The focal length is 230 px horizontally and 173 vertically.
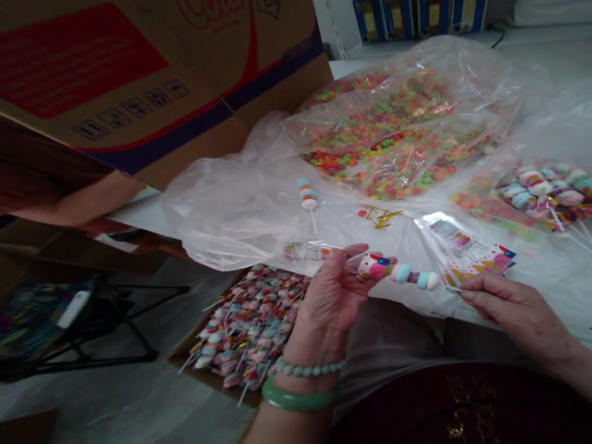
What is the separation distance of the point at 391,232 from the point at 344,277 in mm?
129

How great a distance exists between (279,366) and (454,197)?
0.388m

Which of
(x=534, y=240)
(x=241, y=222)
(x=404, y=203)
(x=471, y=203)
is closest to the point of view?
(x=534, y=240)

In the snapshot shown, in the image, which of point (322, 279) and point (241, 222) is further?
point (241, 222)

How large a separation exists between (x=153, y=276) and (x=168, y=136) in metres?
1.222

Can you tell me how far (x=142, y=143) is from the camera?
0.533 meters

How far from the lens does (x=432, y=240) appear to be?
1.046ft

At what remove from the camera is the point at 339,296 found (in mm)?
263

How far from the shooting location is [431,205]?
0.354m

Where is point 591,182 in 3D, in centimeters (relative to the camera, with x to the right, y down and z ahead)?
(40.0, -7.4, 19.7)

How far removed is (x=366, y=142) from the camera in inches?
20.41

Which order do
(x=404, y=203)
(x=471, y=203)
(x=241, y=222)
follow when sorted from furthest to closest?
(x=241, y=222) > (x=404, y=203) > (x=471, y=203)

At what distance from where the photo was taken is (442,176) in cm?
38.2

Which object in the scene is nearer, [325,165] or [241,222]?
[241,222]

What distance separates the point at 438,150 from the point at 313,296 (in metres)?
0.419

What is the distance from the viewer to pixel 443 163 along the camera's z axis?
386 millimetres

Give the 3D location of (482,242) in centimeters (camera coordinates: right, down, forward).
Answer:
(26.8, 4.3, 27.1)

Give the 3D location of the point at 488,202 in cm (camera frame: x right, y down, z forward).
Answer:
(30.7, -4.2, 29.5)

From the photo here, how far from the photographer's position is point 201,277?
145.3 cm

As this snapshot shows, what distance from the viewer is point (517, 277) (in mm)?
225

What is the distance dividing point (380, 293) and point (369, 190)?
0.250m

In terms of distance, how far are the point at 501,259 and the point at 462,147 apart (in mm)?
300

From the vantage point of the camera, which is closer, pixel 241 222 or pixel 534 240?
pixel 534 240
